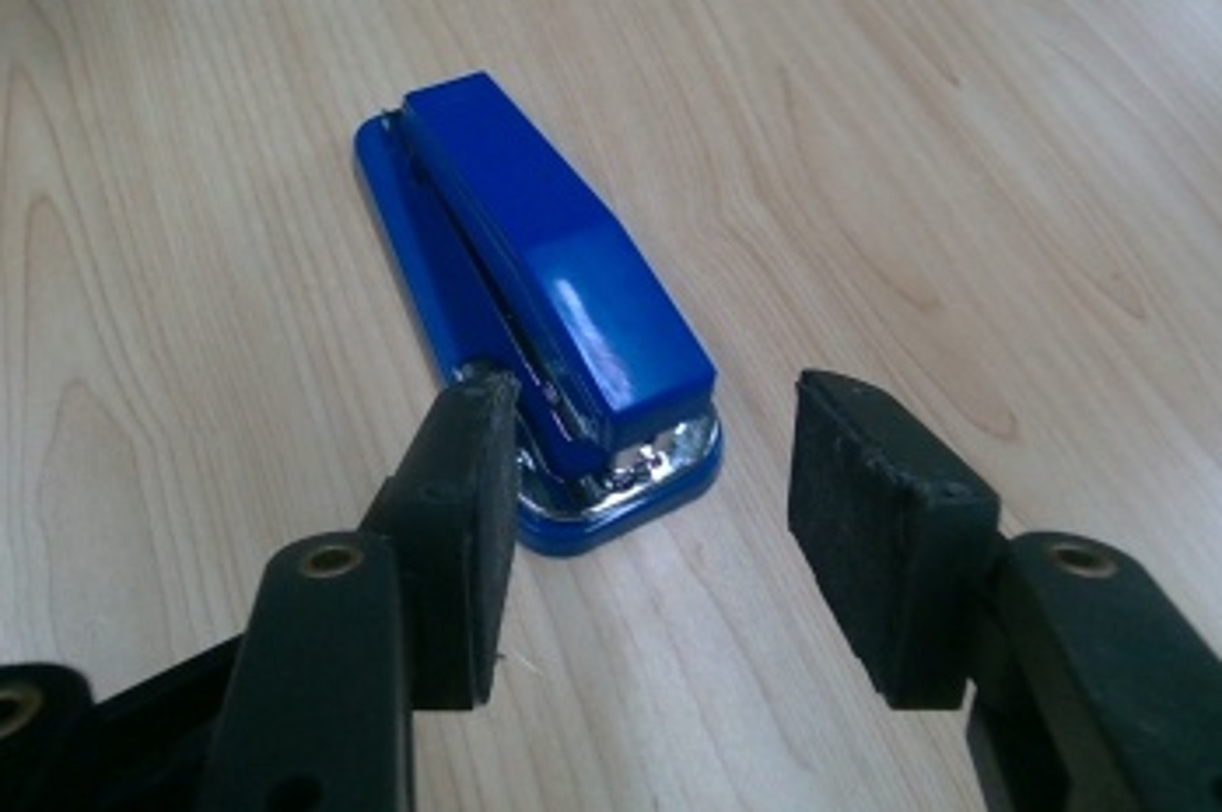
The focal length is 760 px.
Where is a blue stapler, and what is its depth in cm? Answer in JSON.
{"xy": [544, 306], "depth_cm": 15.1}
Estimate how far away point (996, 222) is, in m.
0.234
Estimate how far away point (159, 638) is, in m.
0.166
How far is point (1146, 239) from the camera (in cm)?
23.6
